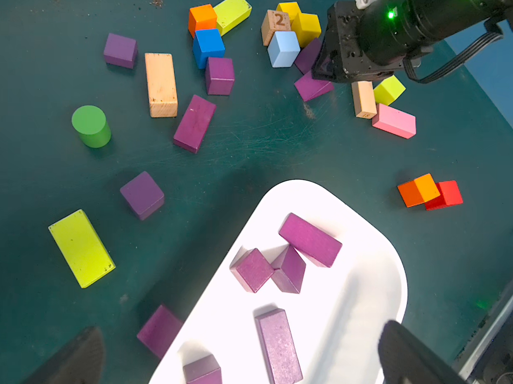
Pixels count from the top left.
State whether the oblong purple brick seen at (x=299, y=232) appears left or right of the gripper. Should be right.
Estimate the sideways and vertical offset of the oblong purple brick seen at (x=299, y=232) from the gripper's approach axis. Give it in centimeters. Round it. Move the gripper 6 centimeters to the right and 10 centimeters down.
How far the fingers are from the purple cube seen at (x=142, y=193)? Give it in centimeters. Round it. 19 centimeters from the fingertips.
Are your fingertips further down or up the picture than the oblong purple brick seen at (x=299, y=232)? The fingertips are further down in the picture.
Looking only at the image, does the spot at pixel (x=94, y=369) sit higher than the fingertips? No.
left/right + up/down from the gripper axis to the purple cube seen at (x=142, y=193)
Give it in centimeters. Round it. In gripper coordinates, pointing the fingers straight at the purple cube seen at (x=142, y=193) calls for a shift of 9 centimeters to the left and 5 centimeters down.
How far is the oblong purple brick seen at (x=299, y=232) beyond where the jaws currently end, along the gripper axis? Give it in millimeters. About 175 millimeters, forward only.
